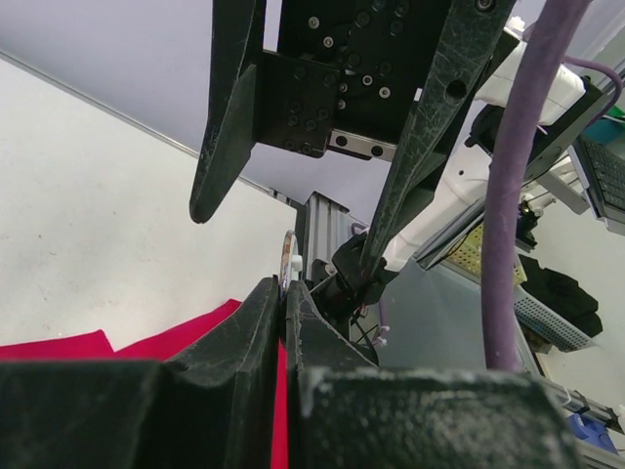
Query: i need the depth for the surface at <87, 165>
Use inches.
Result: About 24.4 inches
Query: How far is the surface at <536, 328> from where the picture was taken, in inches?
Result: About 47.3 inches
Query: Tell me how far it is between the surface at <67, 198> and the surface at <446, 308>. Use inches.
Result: About 28.9 inches
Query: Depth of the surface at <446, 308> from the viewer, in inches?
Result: About 35.5 inches
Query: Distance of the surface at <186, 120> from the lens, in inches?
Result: About 32.0 inches
